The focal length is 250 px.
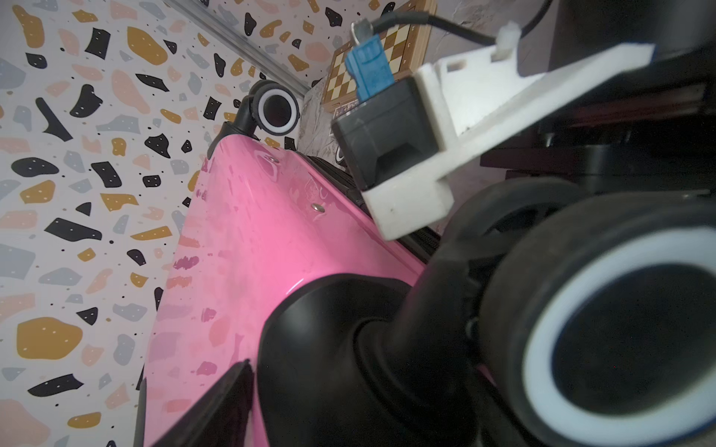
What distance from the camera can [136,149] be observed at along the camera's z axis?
0.464 meters

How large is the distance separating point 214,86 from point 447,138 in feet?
2.184

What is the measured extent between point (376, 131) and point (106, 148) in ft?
1.884

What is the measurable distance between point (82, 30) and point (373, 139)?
662 millimetres

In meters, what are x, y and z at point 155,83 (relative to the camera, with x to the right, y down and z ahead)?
(-0.392, -0.273, 0.496)

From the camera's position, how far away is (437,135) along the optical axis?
7.7 cm

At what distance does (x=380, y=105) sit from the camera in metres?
0.077

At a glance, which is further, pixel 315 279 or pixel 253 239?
pixel 253 239

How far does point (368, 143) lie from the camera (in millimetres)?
79

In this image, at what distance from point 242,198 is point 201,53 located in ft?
2.006

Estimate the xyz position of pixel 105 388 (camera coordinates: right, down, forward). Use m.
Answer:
(-0.387, 0.230, 0.390)

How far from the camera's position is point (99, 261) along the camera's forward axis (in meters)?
0.408

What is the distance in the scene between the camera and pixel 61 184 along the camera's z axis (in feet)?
1.290

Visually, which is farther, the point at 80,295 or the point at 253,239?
the point at 80,295

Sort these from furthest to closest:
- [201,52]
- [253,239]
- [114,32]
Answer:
[201,52], [114,32], [253,239]

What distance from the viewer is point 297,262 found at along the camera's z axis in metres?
0.108

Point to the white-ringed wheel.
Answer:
[600, 340]

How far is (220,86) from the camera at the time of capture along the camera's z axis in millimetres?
579

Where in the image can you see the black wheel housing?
(329, 348)
